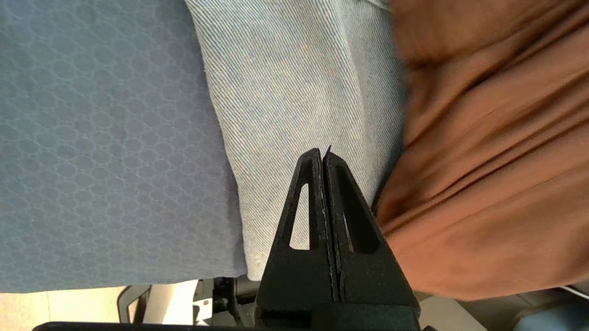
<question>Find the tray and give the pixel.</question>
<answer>not in frame</answer>
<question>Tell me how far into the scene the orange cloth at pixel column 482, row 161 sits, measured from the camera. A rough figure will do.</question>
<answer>about 16 cm</answer>
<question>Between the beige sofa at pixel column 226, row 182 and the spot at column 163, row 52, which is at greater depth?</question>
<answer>not found</answer>
